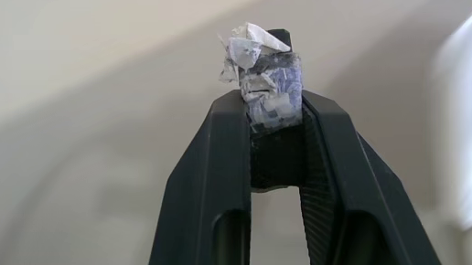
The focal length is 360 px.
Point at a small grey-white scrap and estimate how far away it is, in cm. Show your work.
Pixel: (262, 64)
Edge pixels: (260, 28), (260, 132)
Apparent size = 132 - 28 = 104 px
Real size ≈ 2.6 cm
Depth = focal length × real size / apparent size = 360 × 2.6 / 104 = 9.0 cm
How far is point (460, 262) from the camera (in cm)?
13.4
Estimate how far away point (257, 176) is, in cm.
8.1
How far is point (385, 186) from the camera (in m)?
0.064
